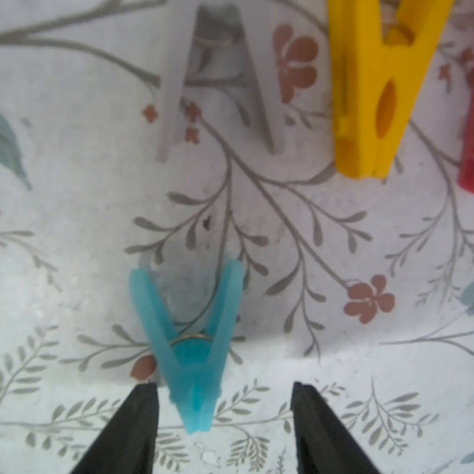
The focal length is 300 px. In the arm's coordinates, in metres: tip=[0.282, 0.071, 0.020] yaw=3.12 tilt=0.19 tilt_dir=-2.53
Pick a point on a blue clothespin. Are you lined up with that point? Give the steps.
Blue clothespin: at (189, 355)
Where the gripper would land: (224, 400)
Error right in the picture ~ -0.010 m
Error up in the picture ~ 0.016 m
Picture right, in the arm's axes = (cos(yaw), sin(yaw)) = (cos(3.12), sin(3.12)) = (-1.000, 0.022)
Picture up, in the arm's axes = (-sin(yaw), cos(yaw)) = (-0.022, -1.000)
Move = error right * picture right + error up * picture up = -0.010 * (-1.000, 0.022) + 0.016 * (-0.022, -1.000) = (0.010, -0.016) m
Goal = tip + move = (0.282, 0.071) + (0.010, -0.016) = (0.292, 0.055) m
Length of the move = sqrt(0.010**2 + (-0.016)**2) = 0.019 m
Lined up (within 0.02 m)? 0.019 < 0.02, so yes
